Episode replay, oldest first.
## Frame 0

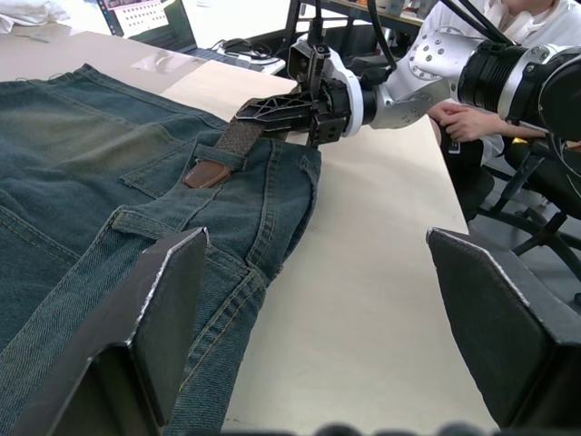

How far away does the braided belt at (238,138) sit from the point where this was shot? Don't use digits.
thirty-four centimetres
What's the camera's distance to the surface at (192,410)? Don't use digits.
seventeen centimetres
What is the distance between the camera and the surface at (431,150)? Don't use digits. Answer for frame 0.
forty-eight centimetres
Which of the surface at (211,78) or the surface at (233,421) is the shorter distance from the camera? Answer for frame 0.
the surface at (233,421)
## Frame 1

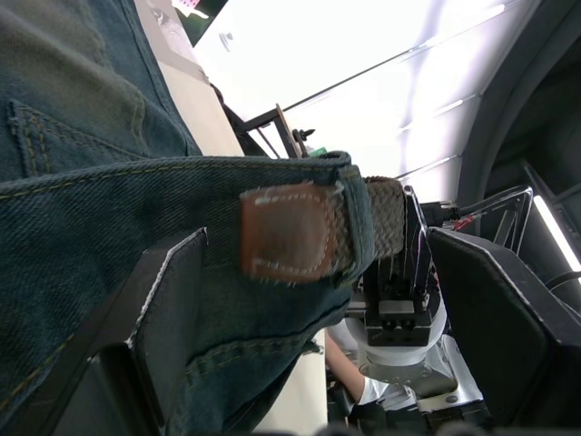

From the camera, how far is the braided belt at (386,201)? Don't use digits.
fourteen centimetres
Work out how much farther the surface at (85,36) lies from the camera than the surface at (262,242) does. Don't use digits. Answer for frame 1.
ten centimetres
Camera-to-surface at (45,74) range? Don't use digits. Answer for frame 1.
sixteen centimetres
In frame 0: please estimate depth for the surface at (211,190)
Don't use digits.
thirty centimetres
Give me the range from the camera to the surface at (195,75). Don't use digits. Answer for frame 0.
fifty-seven centimetres
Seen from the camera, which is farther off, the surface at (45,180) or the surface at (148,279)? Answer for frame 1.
the surface at (45,180)
